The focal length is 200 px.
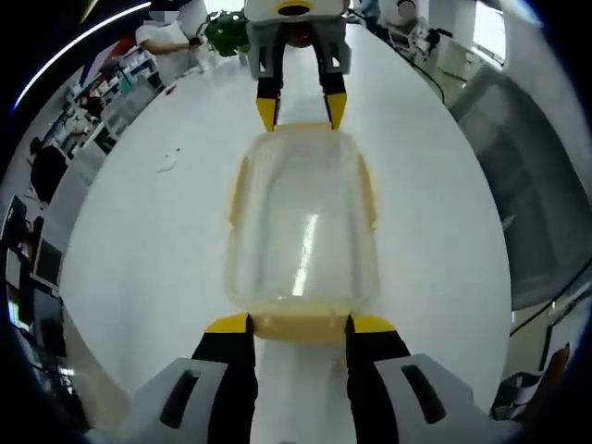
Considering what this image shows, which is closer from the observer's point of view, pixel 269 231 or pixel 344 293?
pixel 344 293

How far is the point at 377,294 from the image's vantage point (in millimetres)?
172

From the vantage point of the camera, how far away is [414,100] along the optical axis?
307 mm

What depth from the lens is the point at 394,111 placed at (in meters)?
0.291

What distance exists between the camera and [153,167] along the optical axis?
0.330 metres

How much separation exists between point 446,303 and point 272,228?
0.205 metres

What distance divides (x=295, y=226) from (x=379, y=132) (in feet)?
0.678

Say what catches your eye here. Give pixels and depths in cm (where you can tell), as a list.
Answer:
- white table [435, 250]: 18.0 cm
- clear plastic food container [301, 231]
- green plant [225, 32]

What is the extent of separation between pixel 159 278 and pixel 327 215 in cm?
23.9

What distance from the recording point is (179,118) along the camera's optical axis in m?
0.417

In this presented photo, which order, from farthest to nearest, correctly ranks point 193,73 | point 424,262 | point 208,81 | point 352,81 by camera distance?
point 193,73, point 208,81, point 352,81, point 424,262

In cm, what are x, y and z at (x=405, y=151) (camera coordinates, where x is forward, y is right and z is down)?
(24.5, 15.3, -10.5)

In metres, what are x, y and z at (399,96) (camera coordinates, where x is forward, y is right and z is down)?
(0.316, 0.209, -0.268)

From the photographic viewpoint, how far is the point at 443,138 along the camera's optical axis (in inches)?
9.86

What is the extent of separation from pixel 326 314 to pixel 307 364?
0.096m

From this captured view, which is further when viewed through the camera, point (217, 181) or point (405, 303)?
point (217, 181)

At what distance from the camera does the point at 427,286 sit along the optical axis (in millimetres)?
166

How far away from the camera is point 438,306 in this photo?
0.153 metres
